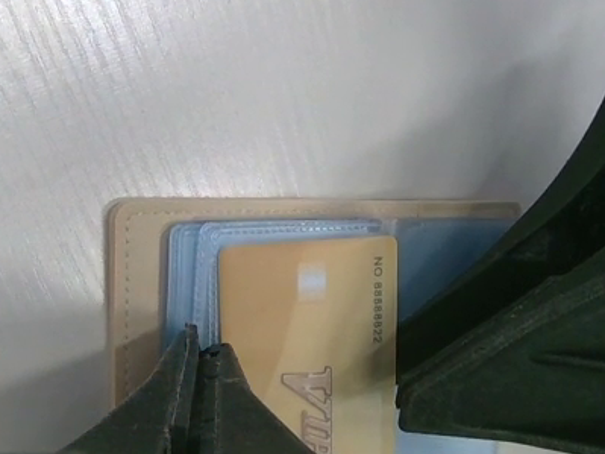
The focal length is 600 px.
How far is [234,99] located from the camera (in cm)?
15.4

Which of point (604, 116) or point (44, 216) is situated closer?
point (44, 216)

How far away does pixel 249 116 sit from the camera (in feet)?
0.517

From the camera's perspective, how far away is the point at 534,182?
244 millimetres

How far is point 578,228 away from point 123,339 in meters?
0.129

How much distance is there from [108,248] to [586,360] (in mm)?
117

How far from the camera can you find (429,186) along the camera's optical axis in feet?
0.673

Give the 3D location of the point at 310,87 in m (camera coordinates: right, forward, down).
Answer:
(0.002, 0.170, -0.038)

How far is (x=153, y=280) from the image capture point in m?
0.143

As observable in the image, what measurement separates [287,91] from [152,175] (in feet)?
0.151

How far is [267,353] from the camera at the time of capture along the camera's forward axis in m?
0.154

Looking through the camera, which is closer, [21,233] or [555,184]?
[21,233]

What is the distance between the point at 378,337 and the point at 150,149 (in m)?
0.082

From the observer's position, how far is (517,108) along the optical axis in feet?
0.758

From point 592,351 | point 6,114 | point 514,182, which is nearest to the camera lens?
point 6,114

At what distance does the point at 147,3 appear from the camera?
0.137m

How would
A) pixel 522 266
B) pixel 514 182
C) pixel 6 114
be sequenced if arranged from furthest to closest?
pixel 514 182 > pixel 522 266 > pixel 6 114

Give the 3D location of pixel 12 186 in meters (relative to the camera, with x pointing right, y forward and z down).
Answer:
(-0.062, 0.121, -0.009)

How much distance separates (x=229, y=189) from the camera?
0.511 feet

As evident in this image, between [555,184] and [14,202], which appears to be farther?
[555,184]

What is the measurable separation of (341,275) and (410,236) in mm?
40

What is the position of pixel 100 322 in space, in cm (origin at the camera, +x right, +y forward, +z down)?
(-4.8, 13.6, 2.3)

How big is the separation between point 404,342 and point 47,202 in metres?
0.107
